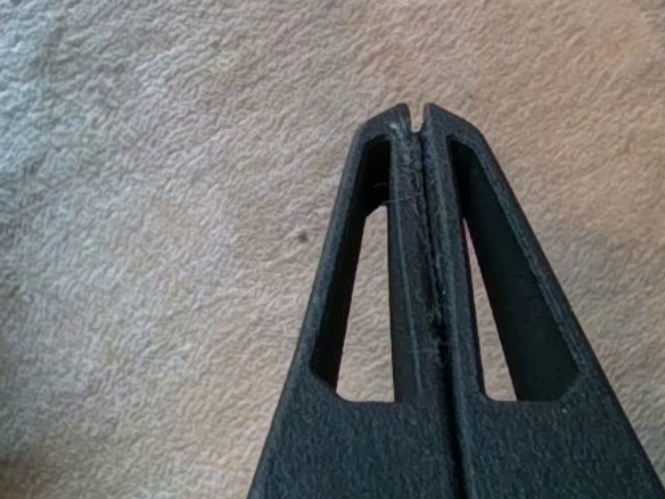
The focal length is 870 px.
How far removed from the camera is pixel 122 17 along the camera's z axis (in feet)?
2.132

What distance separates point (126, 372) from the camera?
2.155ft

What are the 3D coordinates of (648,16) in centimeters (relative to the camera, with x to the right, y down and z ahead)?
(24.5, -18.0, 65.6)

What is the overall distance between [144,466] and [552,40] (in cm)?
44.7

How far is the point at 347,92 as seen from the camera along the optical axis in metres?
0.654

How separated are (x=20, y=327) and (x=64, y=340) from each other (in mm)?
34

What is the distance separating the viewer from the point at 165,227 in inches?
25.76

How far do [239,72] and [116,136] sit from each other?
105 millimetres

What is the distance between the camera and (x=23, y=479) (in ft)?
2.158

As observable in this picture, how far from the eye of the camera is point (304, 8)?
0.652m

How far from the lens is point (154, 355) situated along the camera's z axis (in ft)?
2.155

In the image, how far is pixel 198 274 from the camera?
656 mm

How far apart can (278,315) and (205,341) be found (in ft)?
0.190

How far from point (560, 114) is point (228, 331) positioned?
301mm

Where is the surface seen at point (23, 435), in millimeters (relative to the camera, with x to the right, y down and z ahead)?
(-230, 138, 657)

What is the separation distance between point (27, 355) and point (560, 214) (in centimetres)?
41.5

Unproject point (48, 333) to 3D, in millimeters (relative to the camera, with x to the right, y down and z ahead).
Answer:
(-212, 63, 655)

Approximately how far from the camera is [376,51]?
65.3 centimetres
